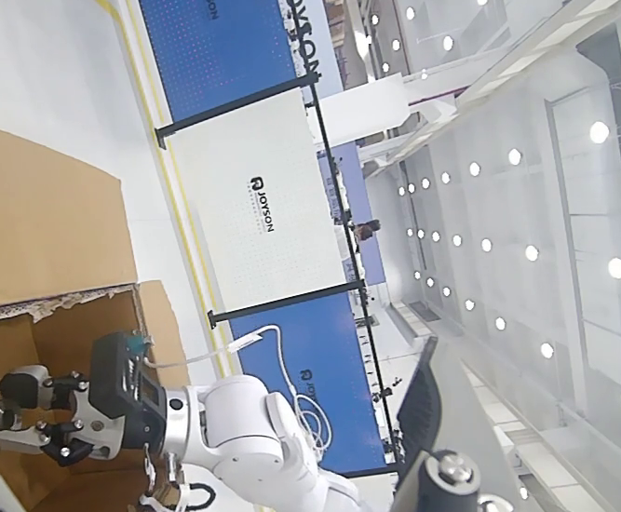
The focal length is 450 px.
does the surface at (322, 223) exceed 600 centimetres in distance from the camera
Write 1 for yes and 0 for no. 0
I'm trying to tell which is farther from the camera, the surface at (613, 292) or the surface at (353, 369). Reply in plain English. It's the surface at (613, 292).
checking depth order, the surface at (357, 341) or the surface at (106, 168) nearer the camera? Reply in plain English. The closer one is the surface at (106, 168).
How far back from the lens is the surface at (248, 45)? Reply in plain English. Its depth is about 307 centimetres.
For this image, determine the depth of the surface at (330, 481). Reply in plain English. Roughly 52 centimetres from the viewpoint.
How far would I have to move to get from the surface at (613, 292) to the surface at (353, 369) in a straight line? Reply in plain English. My estimate is 363 centimetres.
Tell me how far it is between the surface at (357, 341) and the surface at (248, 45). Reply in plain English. ~210 centimetres
